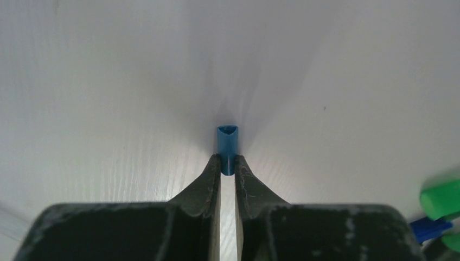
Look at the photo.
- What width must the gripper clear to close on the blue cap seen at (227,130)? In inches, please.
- 0.5 in
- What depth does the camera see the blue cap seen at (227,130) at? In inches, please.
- 5.5 in
